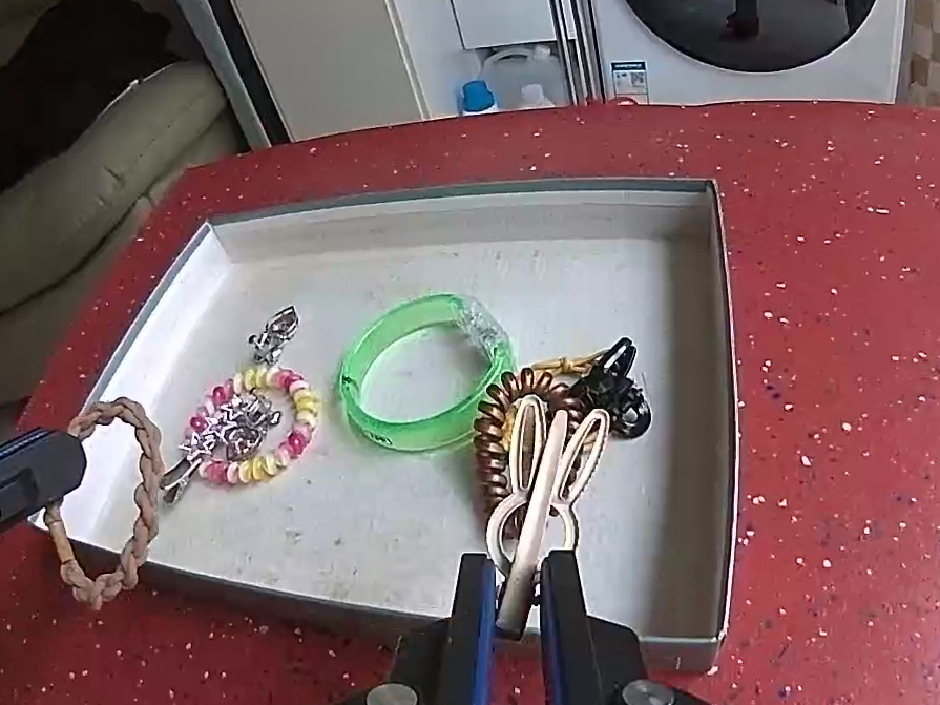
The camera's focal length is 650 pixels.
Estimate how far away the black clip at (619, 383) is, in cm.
24.2
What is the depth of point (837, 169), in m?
0.317
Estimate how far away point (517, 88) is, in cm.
114.0
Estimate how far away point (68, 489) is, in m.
0.159
